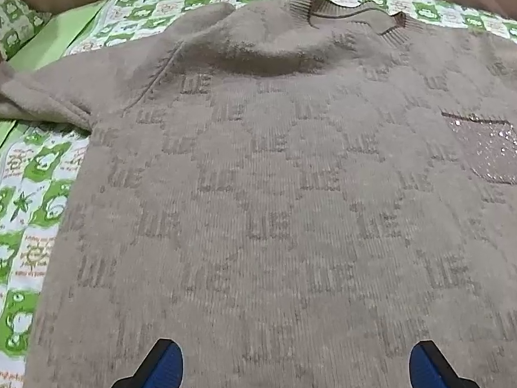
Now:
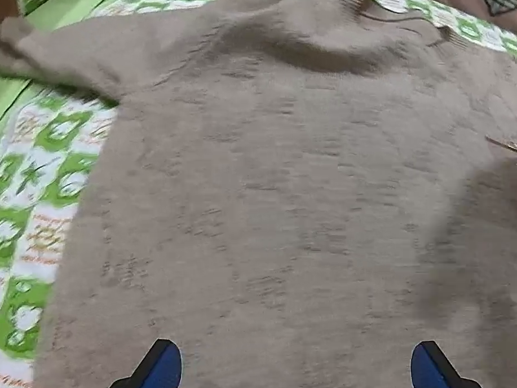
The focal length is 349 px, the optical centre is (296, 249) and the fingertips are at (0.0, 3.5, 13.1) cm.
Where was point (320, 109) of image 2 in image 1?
[269, 111]
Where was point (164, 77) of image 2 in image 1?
[129, 103]
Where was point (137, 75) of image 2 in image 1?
[106, 104]
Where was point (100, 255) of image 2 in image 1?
[77, 262]
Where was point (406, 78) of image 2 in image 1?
[357, 68]
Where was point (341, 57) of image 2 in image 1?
[288, 59]
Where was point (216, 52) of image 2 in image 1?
[172, 73]
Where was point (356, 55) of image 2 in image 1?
[302, 55]
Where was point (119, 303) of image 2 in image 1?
[93, 300]
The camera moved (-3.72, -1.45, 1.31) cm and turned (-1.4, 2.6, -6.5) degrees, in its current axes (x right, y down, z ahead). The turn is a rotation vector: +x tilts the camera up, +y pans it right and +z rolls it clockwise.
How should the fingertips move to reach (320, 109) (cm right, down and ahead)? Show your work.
Same point in image 1: (269, 111)
Lens distortion: small
Corrected for the turn = (269, 111) rotated by (1.4, -2.6, 6.5) degrees = (269, 97)
Disparity in x = 269 - 320 = -51 px
Pixels from centre = 269 - 296 = -27 px
Depth = (focal length · move right - pixels from centre · move ahead) / disparity = (349 · (-3.72) - (-27) · 1.31) / (-51) = (-1298.28 - (-35.37)) / (-51) = -1262.91 / (-51) = 24.8 cm
Right of the camera ≈ 1.8 cm
Down from the camera ≈ -10.5 cm
From the fingertips = (right, down, depth) - fingertips = (1.8, -10.5, 24.8) - (0.0, 3.5, 13.1) = (1.8, -14.0, 11.7) cm
Would closing now pinch that exact spot? no
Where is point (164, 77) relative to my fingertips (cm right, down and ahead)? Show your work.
Same point in image 1: (129, 103)
Lens distortion: too large to triangulate
Estimated depth ≈ 23.8 cm
Right of the camera ≈ -10.4 cm
Down from the camera ≈ -13.6 cm
From the fingertips = (right, down, depth) - fingertips = (-10.4, -13.6, 23.8) - (0.0, 3.5, 13.1) = (-10.4, -17.1, 10.7) cm
Would closing now pinch that exact spot? no
